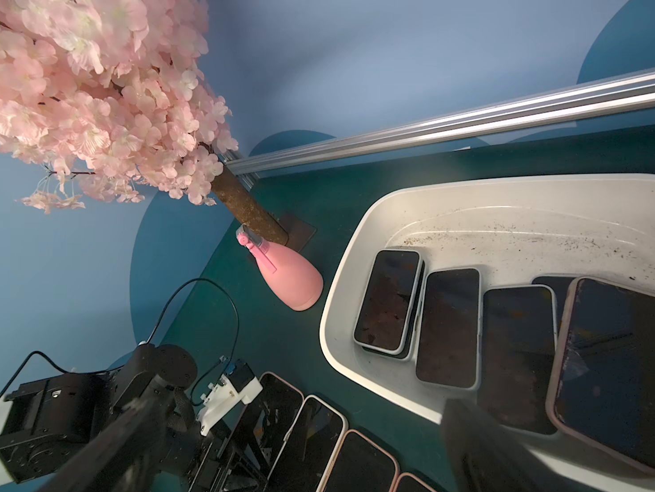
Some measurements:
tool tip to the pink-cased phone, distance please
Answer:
33.3 centimetres
